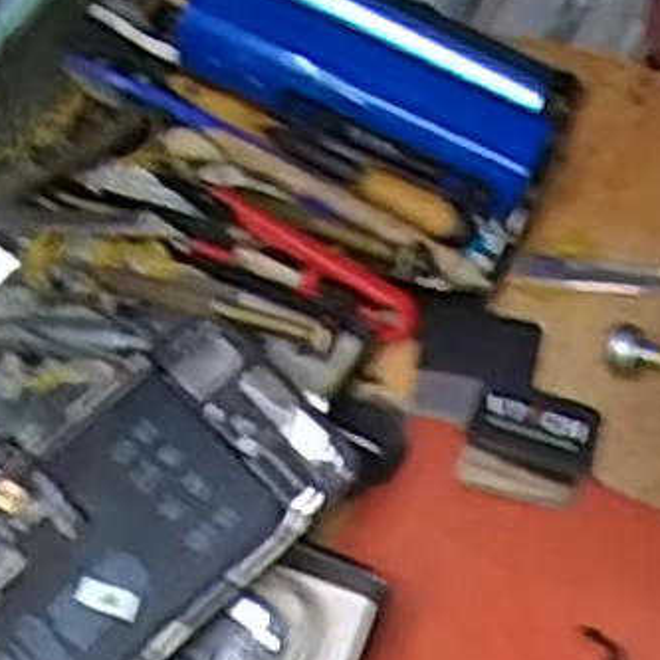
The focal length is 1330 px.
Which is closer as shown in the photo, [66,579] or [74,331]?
[66,579]

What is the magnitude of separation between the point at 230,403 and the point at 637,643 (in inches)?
5.20

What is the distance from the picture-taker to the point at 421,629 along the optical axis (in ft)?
1.269

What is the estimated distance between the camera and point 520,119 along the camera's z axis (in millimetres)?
447

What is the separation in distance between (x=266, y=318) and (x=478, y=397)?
77 millimetres

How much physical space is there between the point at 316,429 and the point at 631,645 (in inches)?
4.17

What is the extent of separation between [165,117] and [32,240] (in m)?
0.066

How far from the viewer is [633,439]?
16.11 inches

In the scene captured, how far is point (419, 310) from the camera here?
0.438m

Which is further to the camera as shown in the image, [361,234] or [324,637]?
[361,234]

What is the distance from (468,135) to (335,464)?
123 mm

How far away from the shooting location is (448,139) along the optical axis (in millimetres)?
433

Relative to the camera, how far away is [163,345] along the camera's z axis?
1.320 ft

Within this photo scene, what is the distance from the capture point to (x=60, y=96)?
1.635 ft

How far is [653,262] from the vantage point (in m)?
0.453

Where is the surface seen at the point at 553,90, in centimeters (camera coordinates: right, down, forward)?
(8.1, -8.6, 47.2)

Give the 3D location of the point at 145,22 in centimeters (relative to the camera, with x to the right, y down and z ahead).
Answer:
(-7.0, -11.7, 49.9)

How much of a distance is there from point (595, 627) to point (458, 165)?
153 mm

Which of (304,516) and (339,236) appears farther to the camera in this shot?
(339,236)

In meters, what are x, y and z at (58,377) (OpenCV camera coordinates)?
(-0.092, 0.016, 0.451)

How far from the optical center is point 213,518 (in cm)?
37.6
